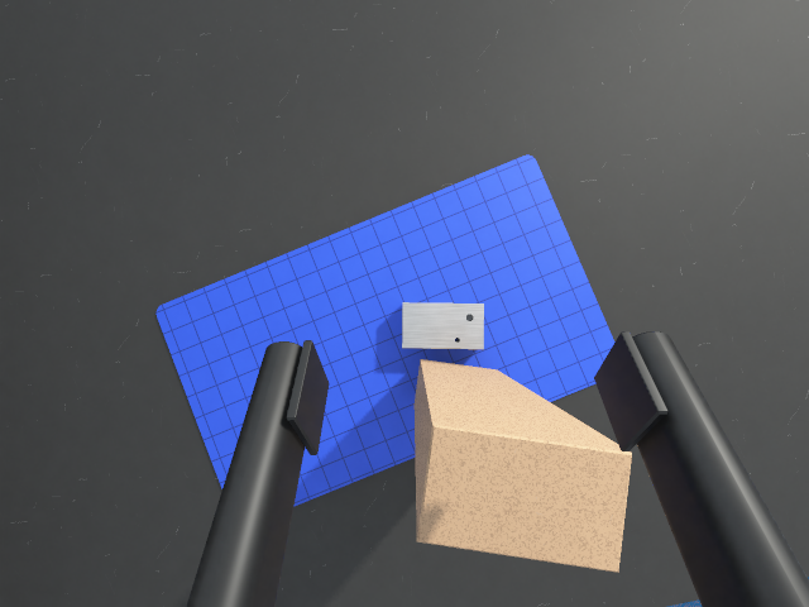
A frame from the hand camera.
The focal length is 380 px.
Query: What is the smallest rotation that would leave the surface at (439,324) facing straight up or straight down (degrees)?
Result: 0
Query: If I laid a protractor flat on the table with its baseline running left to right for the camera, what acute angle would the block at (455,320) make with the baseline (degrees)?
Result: 1
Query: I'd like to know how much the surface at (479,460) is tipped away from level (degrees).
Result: 0
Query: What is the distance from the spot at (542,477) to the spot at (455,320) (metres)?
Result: 0.22
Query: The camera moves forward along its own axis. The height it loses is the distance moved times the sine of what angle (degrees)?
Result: 88
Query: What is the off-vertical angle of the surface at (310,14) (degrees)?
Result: 90
